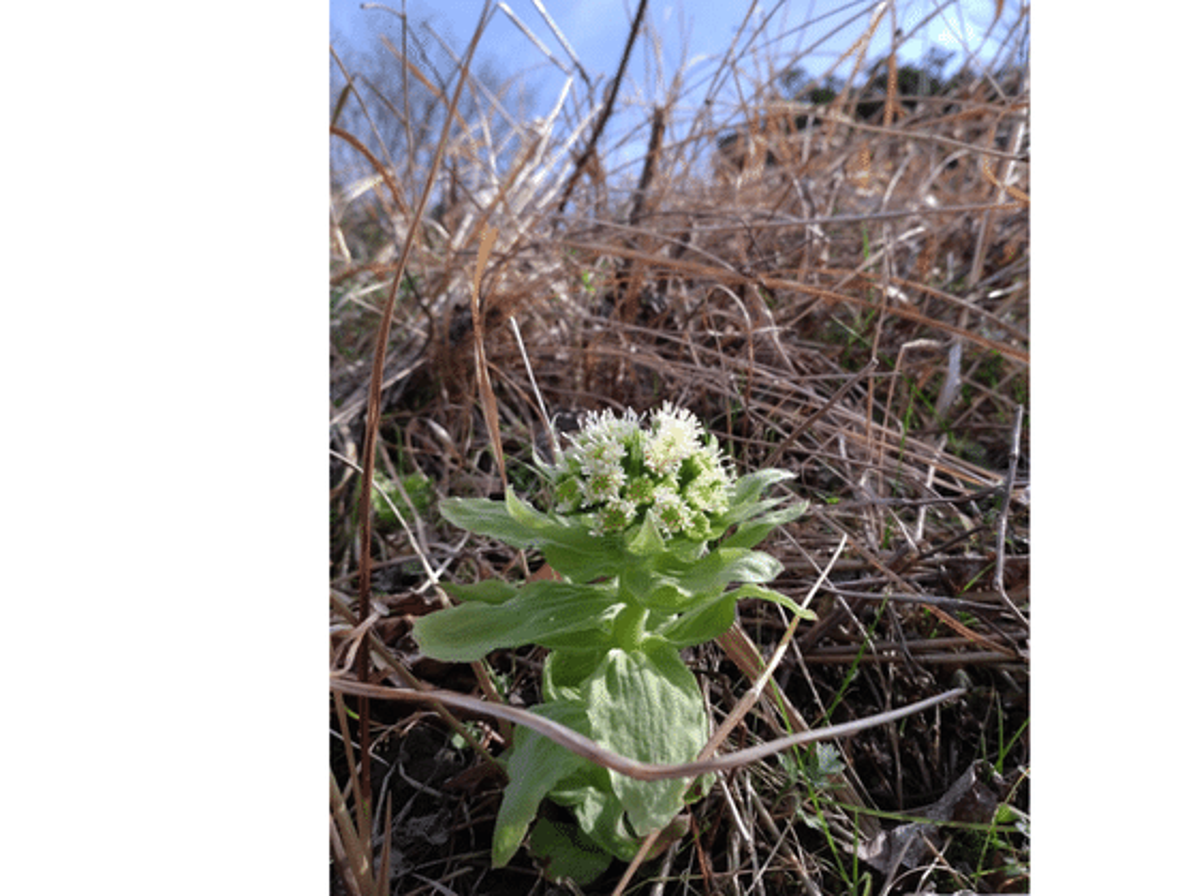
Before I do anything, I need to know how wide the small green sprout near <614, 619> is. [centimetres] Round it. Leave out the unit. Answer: 12
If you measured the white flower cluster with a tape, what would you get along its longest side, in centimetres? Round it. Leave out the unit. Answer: 6
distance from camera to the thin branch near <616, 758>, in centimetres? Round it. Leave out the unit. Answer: 32
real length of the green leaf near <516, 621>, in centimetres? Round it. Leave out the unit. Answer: 7
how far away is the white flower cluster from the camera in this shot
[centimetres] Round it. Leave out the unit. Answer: 38
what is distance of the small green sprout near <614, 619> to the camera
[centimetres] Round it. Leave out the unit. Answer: 39
